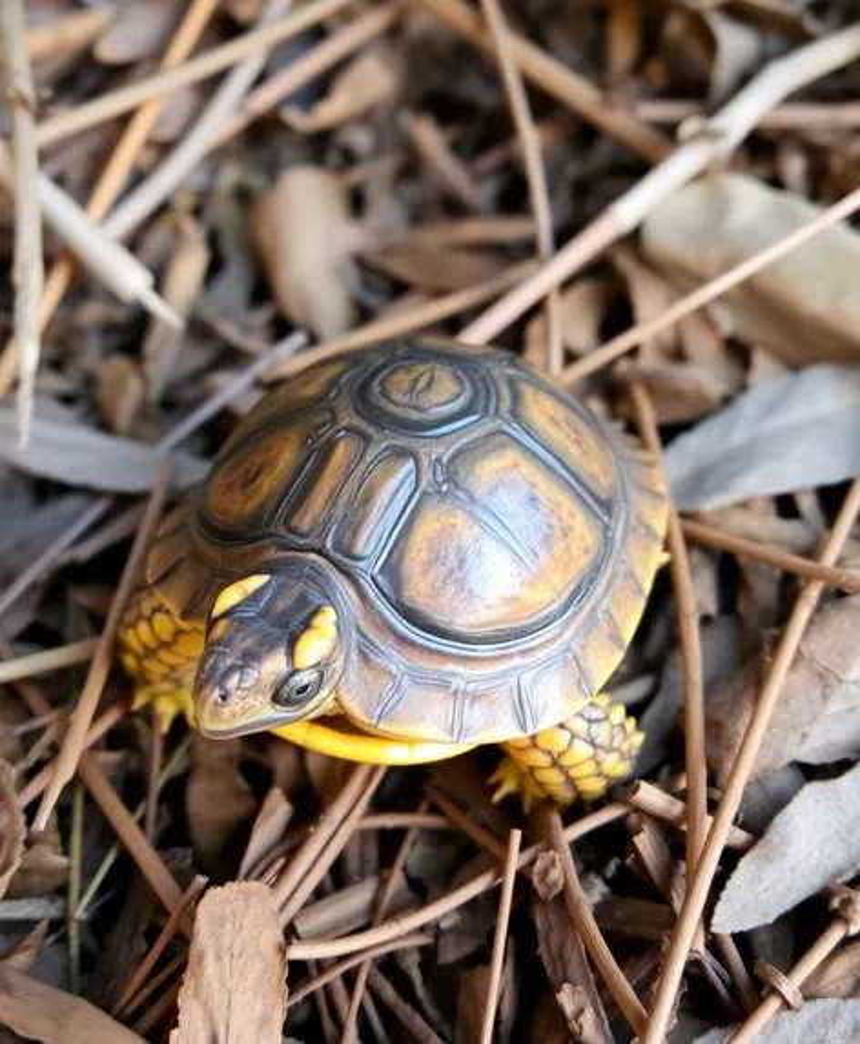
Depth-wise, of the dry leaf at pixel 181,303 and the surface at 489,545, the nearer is the surface at 489,545.
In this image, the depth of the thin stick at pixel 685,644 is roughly 242 millimeters.
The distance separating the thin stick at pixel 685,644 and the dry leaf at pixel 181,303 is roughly 130 millimeters.
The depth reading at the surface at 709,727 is 237 millimeters.
